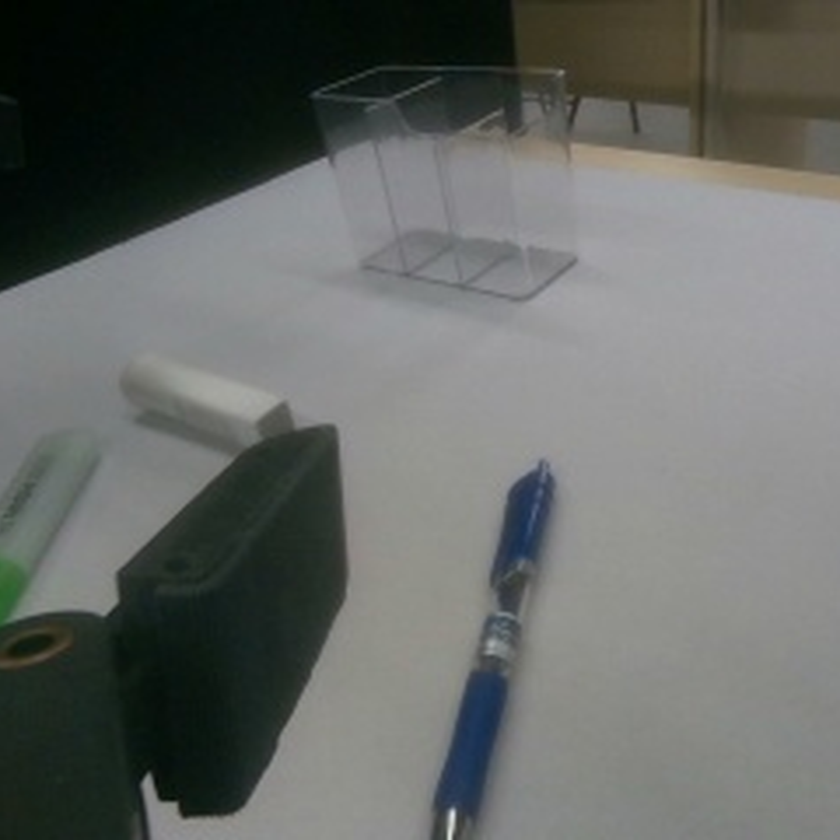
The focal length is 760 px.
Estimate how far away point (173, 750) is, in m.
0.069
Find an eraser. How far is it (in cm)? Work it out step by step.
Pixel: (232, 411)
Endpoints: (197, 429), (215, 376)
Span in the image = sqrt((215 - 197)**2 + (429 - 376)**2) = 56 px
Physical span ~ 2.4 cm
Distance from the camera = focal length * physical span / span in the image = 760 * 2.4 / 56 = 32.6 cm
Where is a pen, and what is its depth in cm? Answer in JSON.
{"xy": [533, 495], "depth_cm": 26.4}
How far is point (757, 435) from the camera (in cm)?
29.3
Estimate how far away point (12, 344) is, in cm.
42.6
